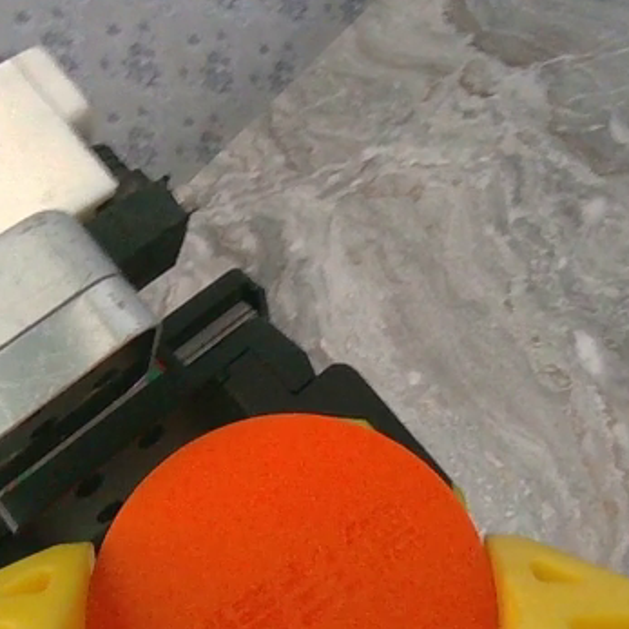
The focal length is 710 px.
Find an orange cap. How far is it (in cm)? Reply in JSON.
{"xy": [292, 593], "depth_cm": 7.7}
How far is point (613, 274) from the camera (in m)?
0.460
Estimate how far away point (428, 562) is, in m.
0.079
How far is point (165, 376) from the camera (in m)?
0.155
